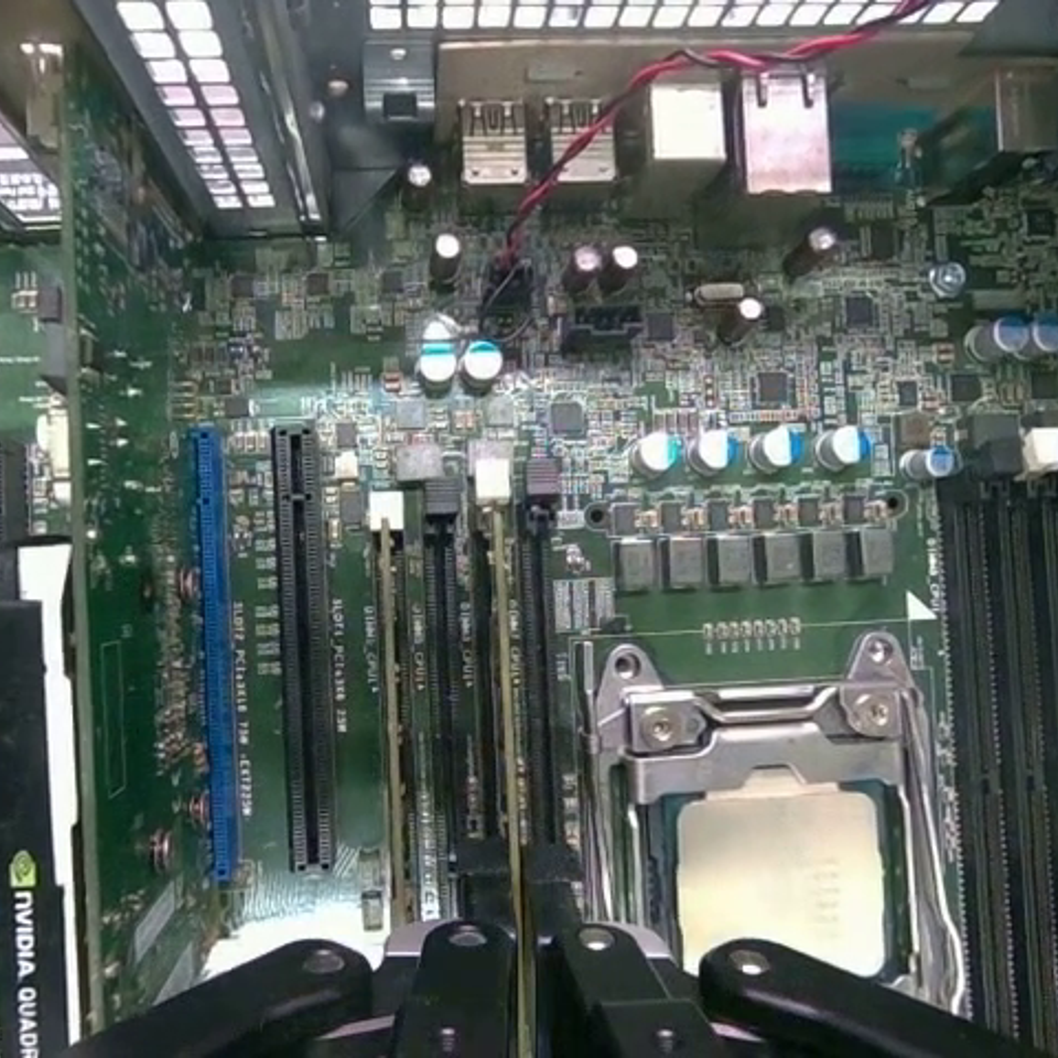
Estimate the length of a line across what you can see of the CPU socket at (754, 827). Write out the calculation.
Physical span ≈ 7.6 cm
Endpoints: (586, 835), (936, 820)
Apparent span = √((936 − 586)² + (835 − 820)²) = 350 px
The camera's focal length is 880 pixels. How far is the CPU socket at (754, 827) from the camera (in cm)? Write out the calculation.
Distance = focal length × physical span ÷ apparent span = 880 × 7.6 ÷ 350 = 19.1 cm
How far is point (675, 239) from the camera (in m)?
0.19
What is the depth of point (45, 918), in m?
0.11
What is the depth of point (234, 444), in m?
0.18
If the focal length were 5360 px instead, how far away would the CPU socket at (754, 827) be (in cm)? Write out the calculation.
Distance = focal length × physical span ÷ apparent span = 5360 × 7.6 ÷ 350 = 116.4 cm
